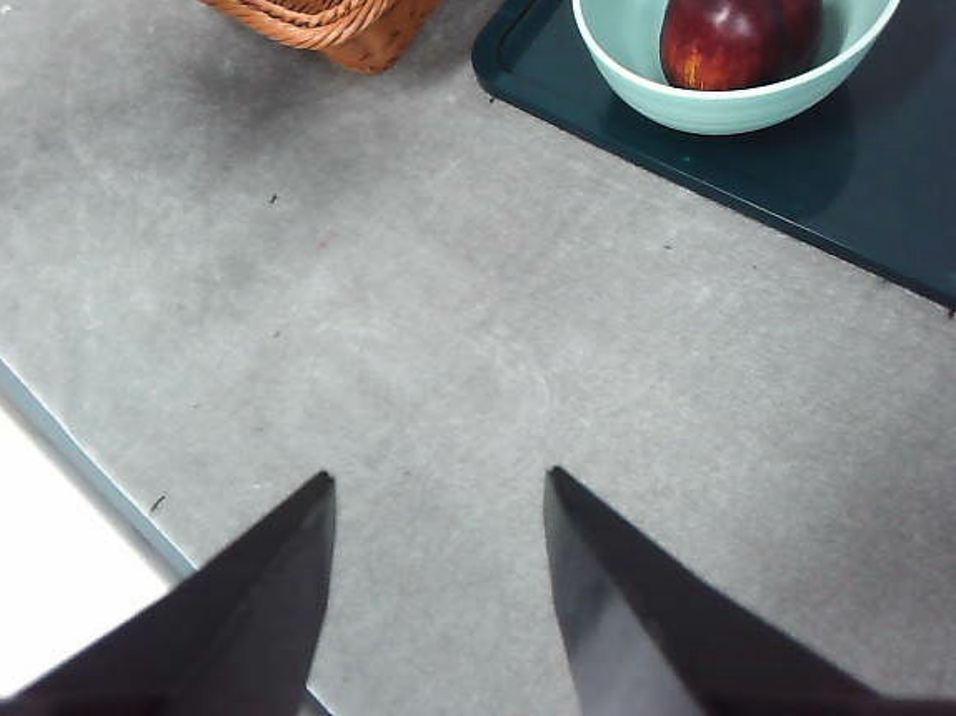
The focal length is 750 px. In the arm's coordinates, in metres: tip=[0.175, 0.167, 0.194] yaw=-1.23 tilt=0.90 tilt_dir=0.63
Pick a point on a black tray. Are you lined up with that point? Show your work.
Black tray: at (873, 183)
Spot straight below the gripper: (598, 612)
Error right in the picture: about 0.122 m
Error up in the picture: about 0.155 m
Picture right, in the arm's axes = (cos(yaw), sin(yaw)) = (cos(-1.23), sin(-1.23)) = (0.334, -0.942)
Picture up, in the arm's axes = (-sin(yaw), cos(yaw)) = (0.942, 0.334)
Move = error right * picture right + error up * picture up = 0.122 * (0.334, -0.942) + 0.155 * (0.942, 0.334) = (0.187, -0.063) m
Goal = tip + move = (0.175, 0.167) + (0.187, -0.063) = (0.362, 0.104) m
Length of the move = sqrt(0.187^2 + (-0.063)^2) = 0.197 m
Lined up (within 0.02 m)? 0.197 >= 0.02, so no
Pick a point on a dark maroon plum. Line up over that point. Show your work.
Dark maroon plum: at (740, 12)
Spot straight below the gripper: (598, 612)
Error right in the picture: about 0.079 m
Error up in the picture: about 0.203 m
Picture right, in the arm's axes = (cos(yaw), sin(yaw)) = (cos(-1.23), sin(-1.23)) = (0.334, -0.942)
Picture up, in the arm's axes = (-sin(yaw), cos(yaw)) = (0.942, 0.334)
Move = error right * picture right + error up * picture up = 0.079 * (0.334, -0.942) + 0.203 * (0.942, 0.334) = (0.218, -0.007) m
Goal = tip + move = (0.175, 0.167) + (0.218, -0.007) = (0.393, 0.160) m
Length of the move = sqrt(0.218^2 + (-0.007)^2) = 0.218 m
Lined up to begin with (within 0.02 m)? 0.218 >= 0.02, so no
